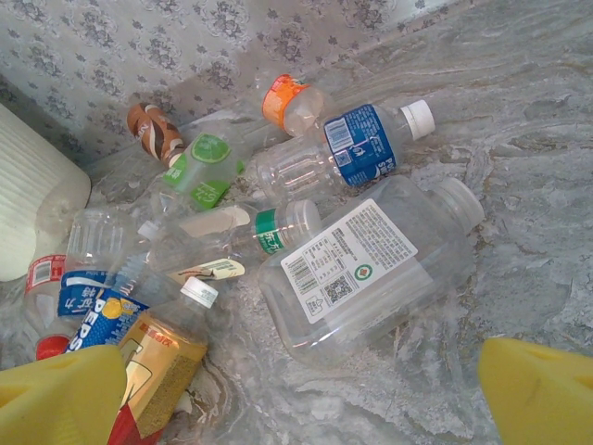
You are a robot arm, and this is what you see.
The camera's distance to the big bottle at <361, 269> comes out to 0.24m.
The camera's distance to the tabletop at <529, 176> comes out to 0.28m.
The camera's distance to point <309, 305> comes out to 0.24m.
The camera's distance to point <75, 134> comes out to 0.66m.
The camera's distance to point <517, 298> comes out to 0.24m.
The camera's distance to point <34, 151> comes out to 0.53m.
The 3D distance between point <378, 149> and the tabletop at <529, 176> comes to 0.12m.
